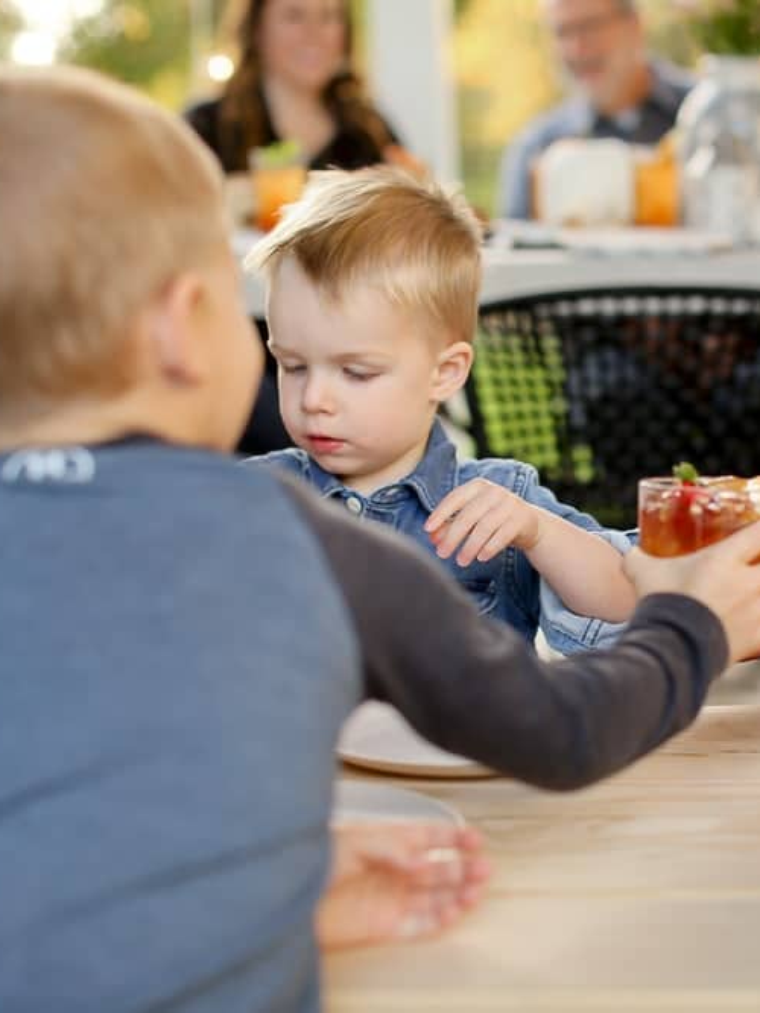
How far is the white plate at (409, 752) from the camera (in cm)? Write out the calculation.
Opposite edges: (342, 730), (495, 773)
Actual size: about 13.2 cm
Apparent size = sqrt((495 - 342)^2 + (773 - 730)^2) = 159 px
Focal length: about 1600 px
Distance = focal length * actual size / apparent size = 1600 * 13.2 / 159 = 132.8 cm
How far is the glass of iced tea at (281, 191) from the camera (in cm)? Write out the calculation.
Opposite edges: (269, 145), (270, 230)
Actual size: about 18.6 cm
Apparent size = sqrt((270 - 269)^2 + (230 - 145)^2) = 85 px
Distance = focal length * actual size / apparent size = 1600 * 18.6 / 85 = 350.1 cm
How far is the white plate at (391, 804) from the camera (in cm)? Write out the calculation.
Opposite edges: (333, 811), (460, 813)
Actual size: about 9.5 cm
Apparent size = sqrt((460 - 333)^2 + (813 - 811)^2) = 127 px
Distance = focal length * actual size / apparent size = 1600 * 9.5 / 127 = 119.7 cm
